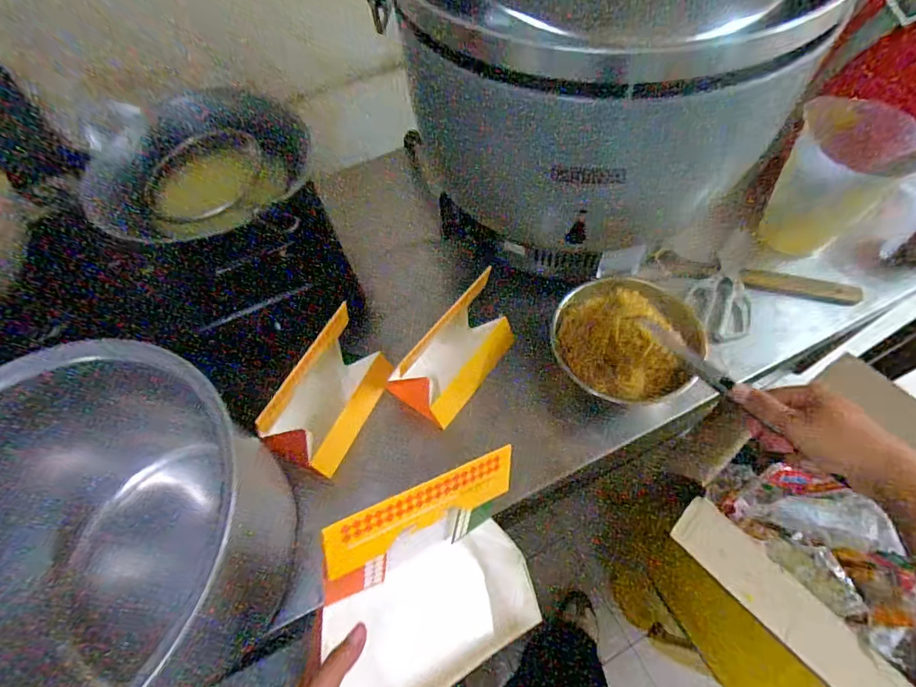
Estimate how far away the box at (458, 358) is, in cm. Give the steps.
Opposite edges: (491, 267), (387, 391)
Physical span ≈ 23.7 cm
Span in the image = √((491 − 387)² + (391 − 267)²) = 162 px
Focal length ≈ 460 px
Distance from the camera = focal length × physical span ÷ span in the image = 460 × 23.7 ÷ 162 = 67.3 cm
